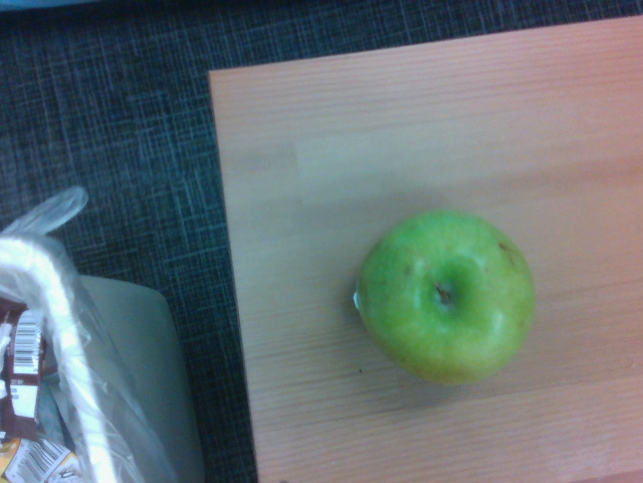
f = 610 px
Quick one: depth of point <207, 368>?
around 69 centimeters
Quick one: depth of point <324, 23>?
around 74 centimeters
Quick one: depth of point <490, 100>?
around 30 centimeters
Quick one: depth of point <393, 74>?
around 30 centimeters
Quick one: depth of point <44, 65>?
around 71 centimeters
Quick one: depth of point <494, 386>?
around 28 centimeters
